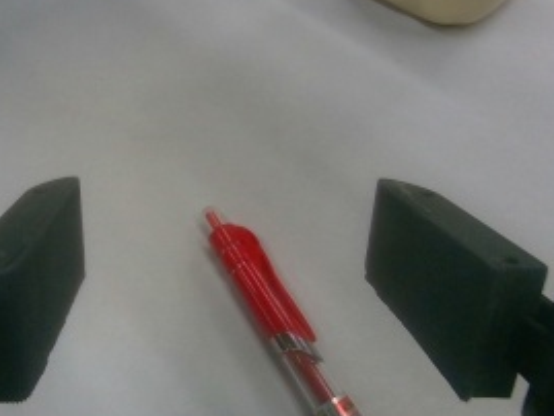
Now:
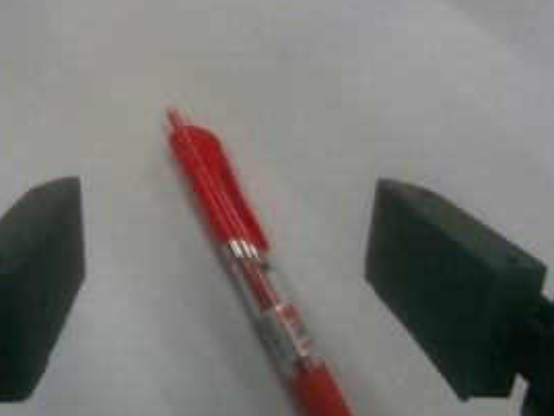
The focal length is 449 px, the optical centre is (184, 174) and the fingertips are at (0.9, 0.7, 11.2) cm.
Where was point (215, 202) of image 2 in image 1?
[260, 297]
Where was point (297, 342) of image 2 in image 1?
out of view
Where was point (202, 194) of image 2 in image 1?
[247, 290]
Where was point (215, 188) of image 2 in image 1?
[258, 282]
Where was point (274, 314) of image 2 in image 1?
[332, 406]
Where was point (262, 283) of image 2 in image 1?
[315, 375]
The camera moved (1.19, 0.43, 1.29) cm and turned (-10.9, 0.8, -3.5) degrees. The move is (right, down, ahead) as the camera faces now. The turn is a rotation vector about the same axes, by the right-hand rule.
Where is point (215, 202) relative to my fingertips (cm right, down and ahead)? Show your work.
Same point in image 1: (260, 297)
Lens distortion: small
Without the rotation = (260, 297) rotated by (10.9, -0.8, 3.5) degrees = (246, 213)
Parallax in x = 246 − 215 = 31 px
Pixels from centre = 246 − 184 = 62 px
Depth = (focal length × move right − pixels from centre × move ahead) / parallax = (449 × 1.19 − 62 × 1.29) / 31 = (534.31 − 79.98) / 31 = 454.33 / 31 = 14.7 cm
Right of the camera = (x − centre x) × depth / focal length = (215 − 184) × 14.7 / 449 = 1.0 cm
Down from the camera = (y − centre y) × depth / focal length = (202 − 174) × 14.7 / 449 = 0.9 cm
From the fingertips = (right, down, depth) − fingertips = (1.0, 0.9, 14.7) − (0.9, 0.7, 11.2) = (0.1, 0.2, 3.5) cm
Would closing now pinch that exact spot? no
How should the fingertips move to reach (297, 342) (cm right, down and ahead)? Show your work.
Same point in image 1: out of view, so can't triangulate
Depth ≈ 12.6 cm
Right of the camera = (x − centre x) × depth / focal length = (297 − 184) × 12.6 / 449 = 3.2 cm
Down from the camera = (y − centre y) × depth / focal length = (342 − 174) × 12.6 / 449 = 4.7 cm
From the fingertips = (right, down, depth) − fingertips = (3.2, 4.7, 12.6) − (0.9, 0.7, 11.2) = (2.3, 4.0, 1.4) cm
Would closing now pinch that exact spot? no
